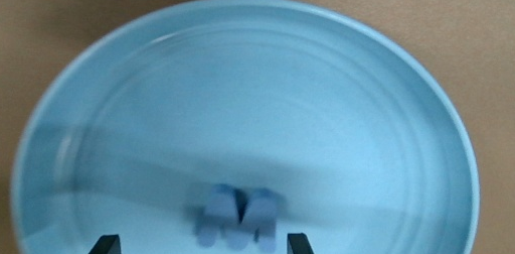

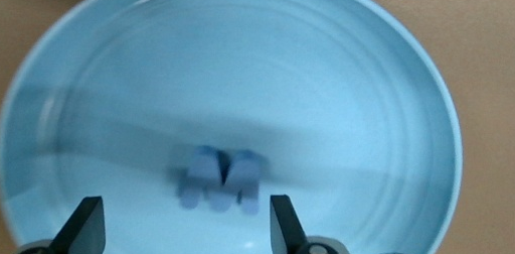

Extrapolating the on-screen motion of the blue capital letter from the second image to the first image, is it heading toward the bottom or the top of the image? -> the bottom
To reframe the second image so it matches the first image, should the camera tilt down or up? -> up
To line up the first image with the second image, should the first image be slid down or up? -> up
